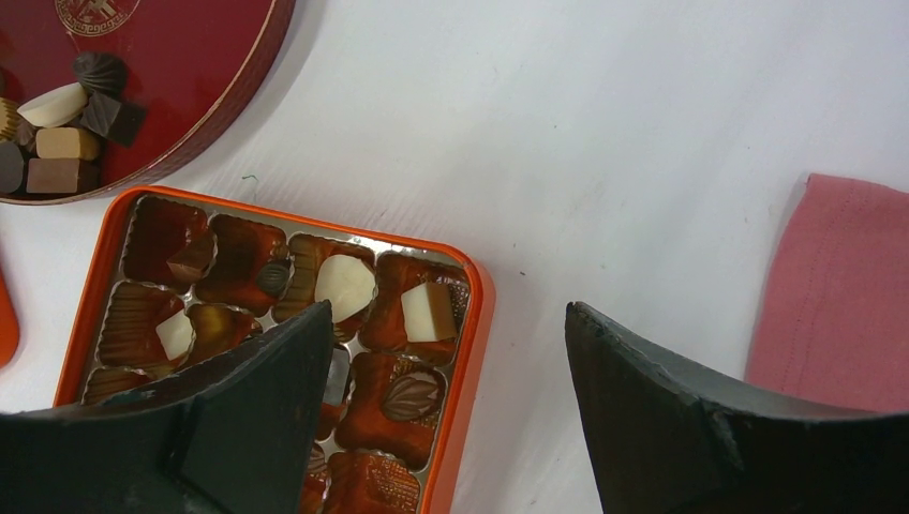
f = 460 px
Operator: What's the remaining forward stroke to the red plate at (197,47) in millimeters? Return JSON.
Robot: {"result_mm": 195}
Operator: Looking at this frame, should the TCP go left to align with the chocolate at (112,117)? Return JSON.
Robot: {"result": true}
Operator: Test item: indicate whether the red plate at (197,47) is located left or right of the gripper. Return JSON.
Robot: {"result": "left"}
Operator: What's the lateral misalignment of the orange box at (436,475) relative to the jaws in millimeters? Return JSON. Use signs: + is right.
Robot: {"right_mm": -5}
Operator: What's the remaining forward stroke to the chocolate at (112,117) in millimeters? Return JSON.
Robot: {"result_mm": 152}
